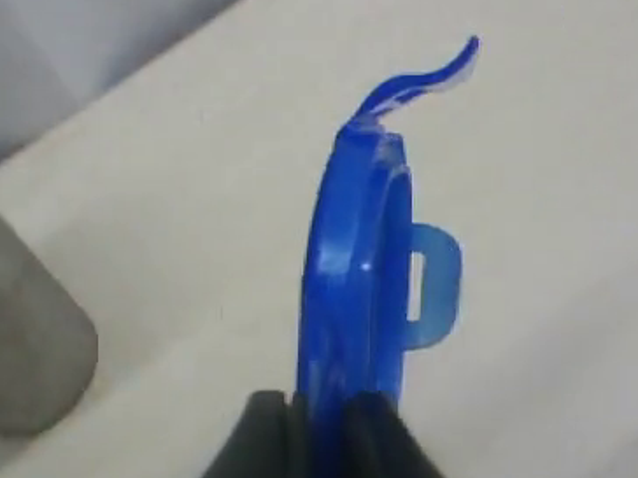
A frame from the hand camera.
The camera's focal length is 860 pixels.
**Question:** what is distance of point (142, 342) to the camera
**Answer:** About 0.364 m.

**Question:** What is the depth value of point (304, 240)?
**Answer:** About 0.368 m.

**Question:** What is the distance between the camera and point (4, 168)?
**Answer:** About 0.439 m.

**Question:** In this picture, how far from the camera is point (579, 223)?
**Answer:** About 0.337 m.

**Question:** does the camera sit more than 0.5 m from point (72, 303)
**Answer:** No.

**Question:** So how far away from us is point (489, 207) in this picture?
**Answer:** About 0.352 m.

